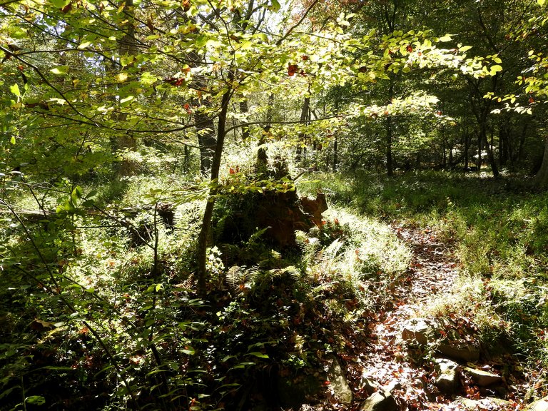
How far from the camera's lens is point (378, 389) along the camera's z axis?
4.03m

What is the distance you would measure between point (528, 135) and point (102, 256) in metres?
24.4

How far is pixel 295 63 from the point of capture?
301 centimetres

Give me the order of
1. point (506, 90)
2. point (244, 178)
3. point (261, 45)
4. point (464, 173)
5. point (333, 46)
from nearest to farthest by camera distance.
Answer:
point (261, 45), point (333, 46), point (244, 178), point (506, 90), point (464, 173)

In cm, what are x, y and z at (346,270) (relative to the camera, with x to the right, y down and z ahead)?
(156, 139, 608)

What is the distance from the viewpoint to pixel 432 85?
1442cm

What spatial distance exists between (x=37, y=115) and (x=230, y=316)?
374cm

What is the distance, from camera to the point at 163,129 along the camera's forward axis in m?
4.06

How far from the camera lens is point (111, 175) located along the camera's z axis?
47.0ft

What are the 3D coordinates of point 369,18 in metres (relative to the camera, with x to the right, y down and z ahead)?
(4.95, -9.66, 14.60)

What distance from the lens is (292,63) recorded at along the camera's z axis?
2.96 m

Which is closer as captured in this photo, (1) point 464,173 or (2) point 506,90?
(2) point 506,90

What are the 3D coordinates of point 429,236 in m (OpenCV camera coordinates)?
(4.59, 0.92, 8.37)

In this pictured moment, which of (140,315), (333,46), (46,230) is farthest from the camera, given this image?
(140,315)

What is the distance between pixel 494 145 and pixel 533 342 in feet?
94.1

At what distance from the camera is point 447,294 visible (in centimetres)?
553

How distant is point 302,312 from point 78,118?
432 centimetres

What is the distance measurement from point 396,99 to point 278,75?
1921 millimetres

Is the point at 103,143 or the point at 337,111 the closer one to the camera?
the point at 337,111

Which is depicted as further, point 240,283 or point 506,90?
point 506,90

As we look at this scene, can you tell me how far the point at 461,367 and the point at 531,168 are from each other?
1871cm

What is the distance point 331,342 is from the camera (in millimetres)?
4734

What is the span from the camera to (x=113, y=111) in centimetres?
327
